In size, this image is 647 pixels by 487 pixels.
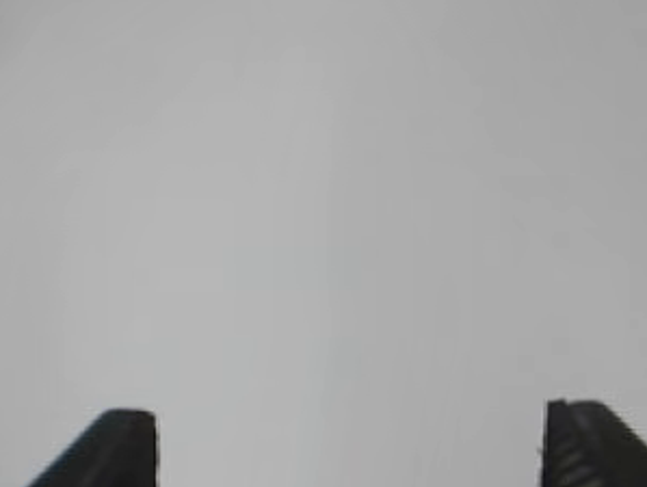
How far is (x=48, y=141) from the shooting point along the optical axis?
466mm

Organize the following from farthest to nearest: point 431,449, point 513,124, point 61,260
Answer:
point 513,124 > point 61,260 > point 431,449

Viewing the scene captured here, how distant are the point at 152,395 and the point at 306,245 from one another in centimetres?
9.0

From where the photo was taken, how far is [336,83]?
495 mm

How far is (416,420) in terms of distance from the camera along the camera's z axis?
38.8cm

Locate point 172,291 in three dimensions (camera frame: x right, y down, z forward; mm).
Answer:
(-60, 19, 420)

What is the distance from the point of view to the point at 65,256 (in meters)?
0.43

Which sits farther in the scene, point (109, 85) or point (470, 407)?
point (109, 85)

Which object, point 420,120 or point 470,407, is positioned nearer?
point 470,407

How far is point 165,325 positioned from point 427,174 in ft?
0.44

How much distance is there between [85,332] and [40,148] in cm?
9.8

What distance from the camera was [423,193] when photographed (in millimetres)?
455

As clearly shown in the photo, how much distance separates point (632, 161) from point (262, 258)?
0.17 m

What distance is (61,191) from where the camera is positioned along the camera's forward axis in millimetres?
450

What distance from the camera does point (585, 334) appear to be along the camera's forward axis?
0.41 m

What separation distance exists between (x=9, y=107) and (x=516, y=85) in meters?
0.23

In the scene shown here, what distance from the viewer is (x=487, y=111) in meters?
0.49

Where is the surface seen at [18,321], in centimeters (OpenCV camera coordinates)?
(-11.6, 3.0, 41.0)

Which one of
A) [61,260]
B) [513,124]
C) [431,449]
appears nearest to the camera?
[431,449]

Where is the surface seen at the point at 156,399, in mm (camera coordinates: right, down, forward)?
(-61, 57, 391)

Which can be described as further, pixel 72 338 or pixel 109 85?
pixel 109 85

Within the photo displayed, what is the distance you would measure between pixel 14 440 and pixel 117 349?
4.9 centimetres

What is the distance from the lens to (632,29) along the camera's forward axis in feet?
1.71
